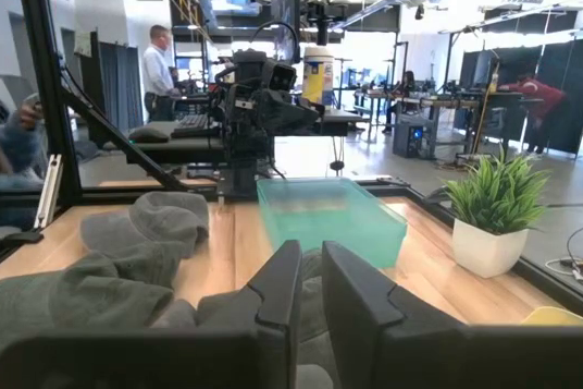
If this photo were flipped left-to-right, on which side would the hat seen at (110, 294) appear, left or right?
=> Right.
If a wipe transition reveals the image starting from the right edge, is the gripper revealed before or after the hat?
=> Before.
